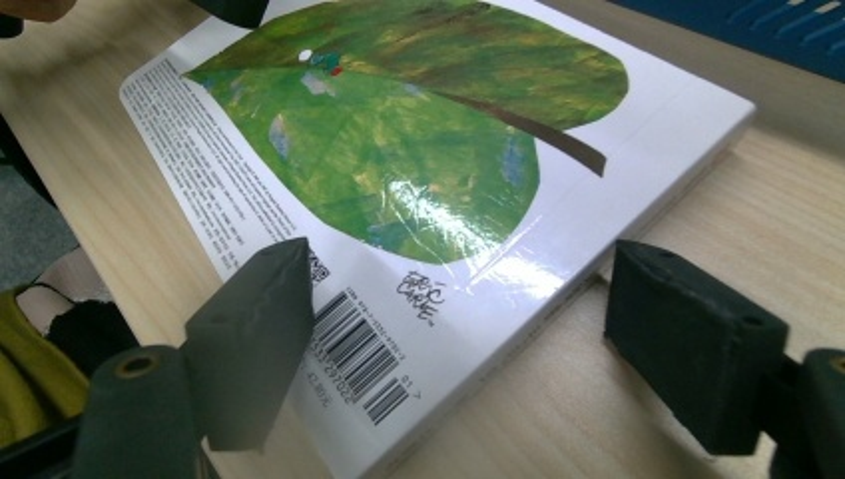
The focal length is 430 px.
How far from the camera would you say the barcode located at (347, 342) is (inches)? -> about 3.7 in
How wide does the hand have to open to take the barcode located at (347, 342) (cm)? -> about 1.1 cm
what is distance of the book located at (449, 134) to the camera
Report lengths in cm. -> about 11.9 cm
